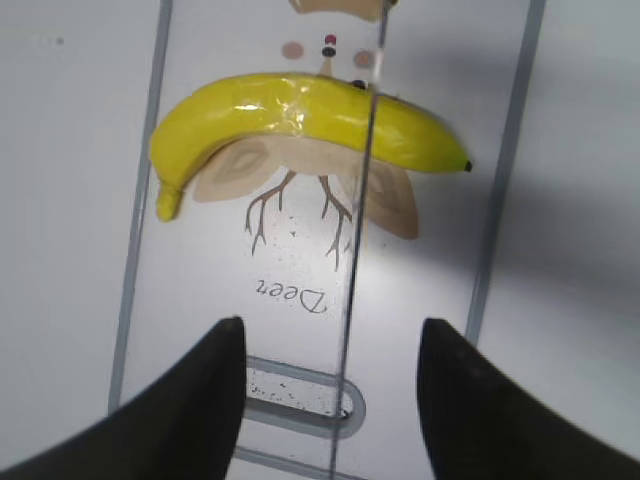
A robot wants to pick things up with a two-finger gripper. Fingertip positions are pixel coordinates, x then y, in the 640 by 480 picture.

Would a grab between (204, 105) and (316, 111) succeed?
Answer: No

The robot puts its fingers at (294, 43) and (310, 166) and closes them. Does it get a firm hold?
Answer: Yes

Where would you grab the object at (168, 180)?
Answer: [[279, 51], [300, 161]]

